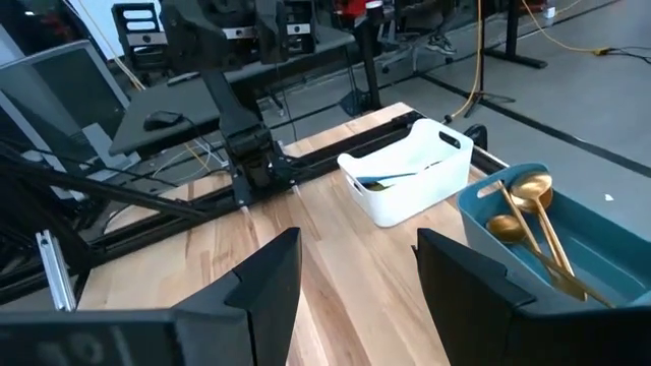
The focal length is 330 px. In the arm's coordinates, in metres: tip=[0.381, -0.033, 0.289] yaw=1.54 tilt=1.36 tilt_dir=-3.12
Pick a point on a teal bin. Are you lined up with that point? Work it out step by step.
Teal bin: pixel (608, 253)
Going straight down, the gripper lands: below the image
Offset right in the image: about 0.255 m
Offset up in the image: about 0.197 m
Image right, in the arm's axes = (cos(yaw), sin(yaw)) = (cos(1.54), sin(1.54)) = (0.031, 1.000)
Image up, in the arm's axes = (-sin(yaw), cos(yaw)) = (-1.000, 0.031)
Move = offset right * image right + offset up * image up = 0.255 * (0.031, 1.000) + 0.197 * (-1.000, 0.031) = (-0.189, 0.261) m
New position = tip + move = (0.381, -0.033) + (-0.189, 0.261) = (0.192, 0.228) m
Distance to move = sqrt((-0.189)^2 + 0.261^2) = 0.322 m
Lined up (within 0.02 m)? 0.322 >= 0.02, so no
